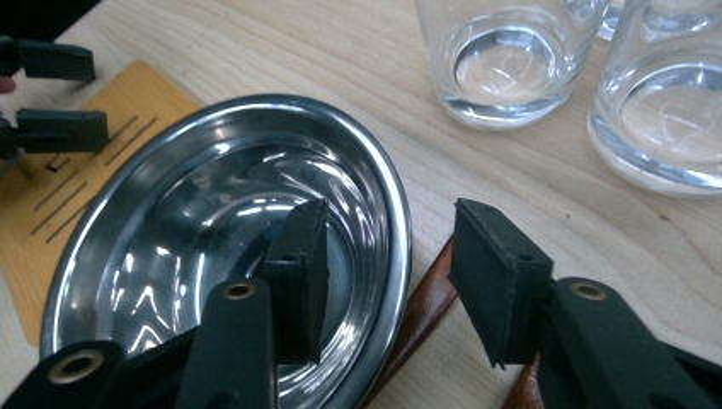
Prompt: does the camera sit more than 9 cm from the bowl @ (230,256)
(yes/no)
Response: yes

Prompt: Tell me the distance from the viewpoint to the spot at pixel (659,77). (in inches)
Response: 5.6 in

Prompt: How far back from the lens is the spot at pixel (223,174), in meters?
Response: 0.161 m

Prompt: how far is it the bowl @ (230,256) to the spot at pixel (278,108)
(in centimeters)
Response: 6.8 cm

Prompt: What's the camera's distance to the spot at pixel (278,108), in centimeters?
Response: 14.5 cm

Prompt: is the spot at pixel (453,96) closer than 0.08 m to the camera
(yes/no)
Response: no

